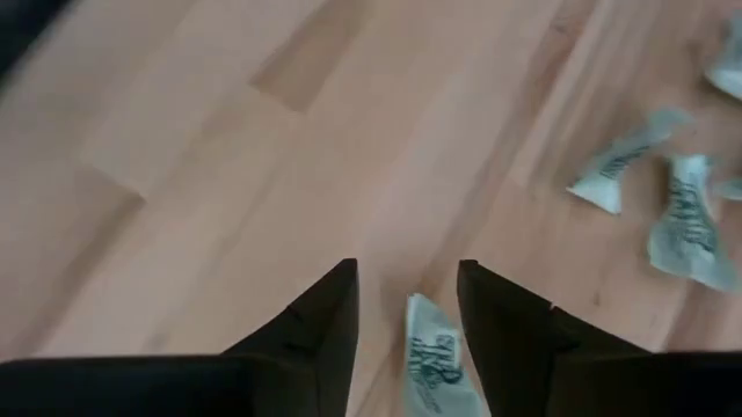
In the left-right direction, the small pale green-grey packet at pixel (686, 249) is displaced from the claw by 11 centimetres right.
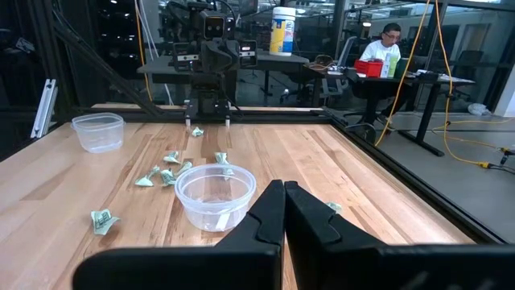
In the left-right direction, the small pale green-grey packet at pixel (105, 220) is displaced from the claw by 21 centimetres left.
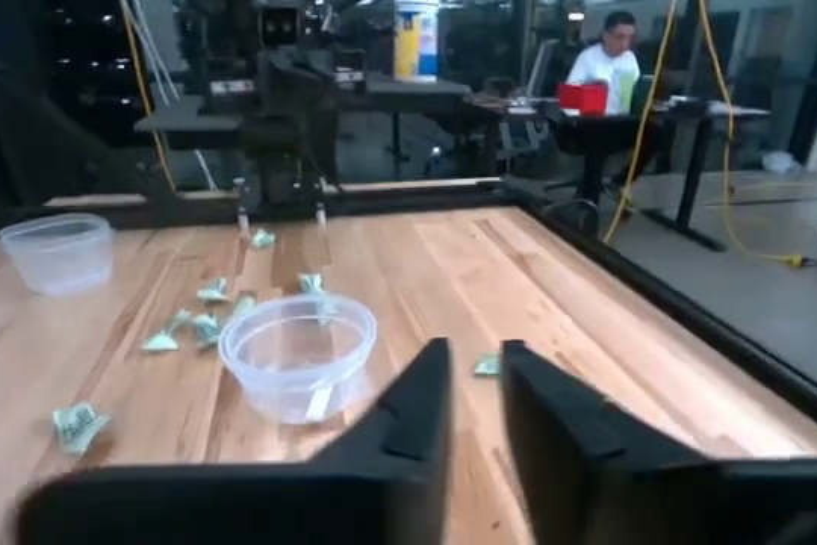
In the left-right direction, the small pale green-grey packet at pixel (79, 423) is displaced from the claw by 24 centimetres left.
